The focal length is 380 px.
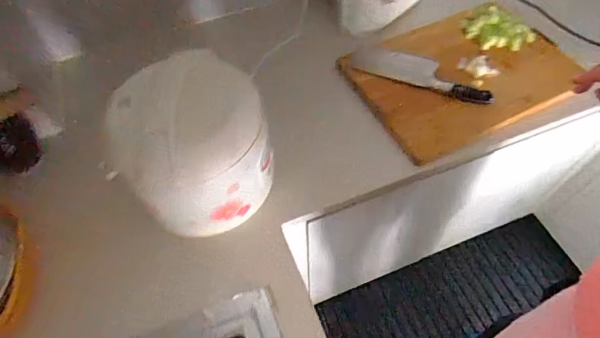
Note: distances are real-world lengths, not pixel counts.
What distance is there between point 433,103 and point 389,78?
0.102m

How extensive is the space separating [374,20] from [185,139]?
0.549m

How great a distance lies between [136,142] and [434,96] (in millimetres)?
555

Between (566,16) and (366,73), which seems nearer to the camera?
(366,73)

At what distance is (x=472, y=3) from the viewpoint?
3.494ft

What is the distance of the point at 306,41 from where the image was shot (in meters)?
0.922

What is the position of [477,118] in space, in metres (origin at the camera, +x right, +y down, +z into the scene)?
(0.345, -0.099, 0.742)

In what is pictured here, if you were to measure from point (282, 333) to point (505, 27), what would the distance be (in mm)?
786

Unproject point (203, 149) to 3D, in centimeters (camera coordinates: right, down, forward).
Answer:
(-14.7, -3.0, 58.0)

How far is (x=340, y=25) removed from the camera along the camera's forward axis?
2.922 ft

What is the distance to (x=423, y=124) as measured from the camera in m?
0.749

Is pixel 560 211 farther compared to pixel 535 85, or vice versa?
pixel 560 211

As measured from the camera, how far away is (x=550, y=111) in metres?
0.744

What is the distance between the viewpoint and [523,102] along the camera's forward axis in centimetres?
75.0

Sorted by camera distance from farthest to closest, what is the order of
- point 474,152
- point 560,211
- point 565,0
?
point 560,211, point 565,0, point 474,152

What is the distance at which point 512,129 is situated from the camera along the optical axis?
0.736 meters

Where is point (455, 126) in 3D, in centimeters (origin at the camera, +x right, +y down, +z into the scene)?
(30.2, -8.3, 74.2)

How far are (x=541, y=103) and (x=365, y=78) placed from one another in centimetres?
34.5

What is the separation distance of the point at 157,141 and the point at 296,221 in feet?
0.857

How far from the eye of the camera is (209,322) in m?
0.569

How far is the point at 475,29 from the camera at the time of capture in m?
0.845

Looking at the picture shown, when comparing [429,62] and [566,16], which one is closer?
[429,62]

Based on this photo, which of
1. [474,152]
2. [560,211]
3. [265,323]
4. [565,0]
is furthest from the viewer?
[560,211]
